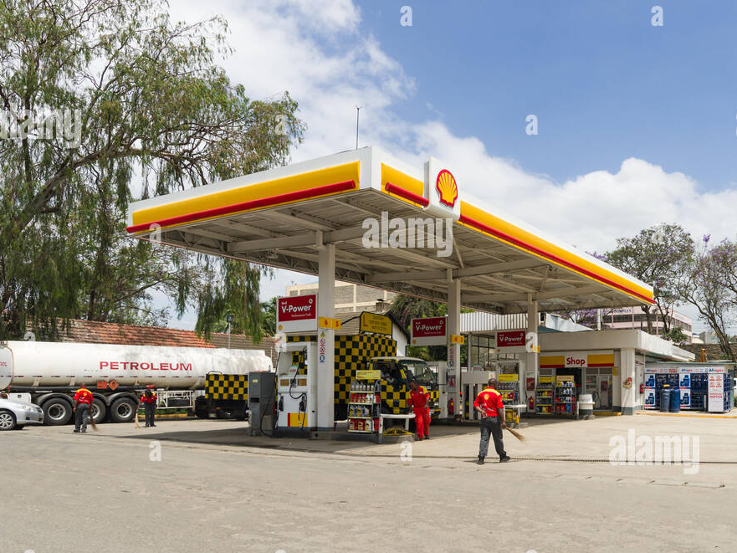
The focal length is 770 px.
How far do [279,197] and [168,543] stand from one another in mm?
10280

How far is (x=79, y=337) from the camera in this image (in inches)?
1229

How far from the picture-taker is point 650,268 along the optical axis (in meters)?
50.1

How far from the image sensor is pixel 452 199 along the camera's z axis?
686 inches

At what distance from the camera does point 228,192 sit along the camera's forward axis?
1758cm

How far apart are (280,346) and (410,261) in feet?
23.0

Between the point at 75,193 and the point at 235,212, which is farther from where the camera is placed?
the point at 75,193

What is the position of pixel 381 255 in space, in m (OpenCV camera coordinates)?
(0.44, -0.67, 24.66)

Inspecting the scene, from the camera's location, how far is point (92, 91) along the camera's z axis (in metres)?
27.9

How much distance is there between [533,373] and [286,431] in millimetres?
12550

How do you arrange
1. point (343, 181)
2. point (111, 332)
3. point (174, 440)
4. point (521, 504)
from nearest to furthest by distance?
point (521, 504), point (343, 181), point (174, 440), point (111, 332)

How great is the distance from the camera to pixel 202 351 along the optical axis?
33293 millimetres

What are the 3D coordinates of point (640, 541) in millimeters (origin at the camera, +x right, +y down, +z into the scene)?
(2551, 2488, 7109)

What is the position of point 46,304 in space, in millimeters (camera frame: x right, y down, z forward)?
(-11497, 1016, 28158)

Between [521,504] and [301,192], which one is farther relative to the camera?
[301,192]

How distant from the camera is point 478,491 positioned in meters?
10.8

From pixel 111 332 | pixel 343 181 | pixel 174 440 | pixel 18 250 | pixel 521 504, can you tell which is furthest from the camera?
pixel 111 332

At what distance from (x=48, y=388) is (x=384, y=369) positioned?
512 inches

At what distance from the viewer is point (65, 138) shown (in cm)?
2786

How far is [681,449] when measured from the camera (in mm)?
16641

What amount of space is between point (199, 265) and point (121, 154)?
5204mm

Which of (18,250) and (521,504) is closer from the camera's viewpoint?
(521,504)

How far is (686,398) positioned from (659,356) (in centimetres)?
636
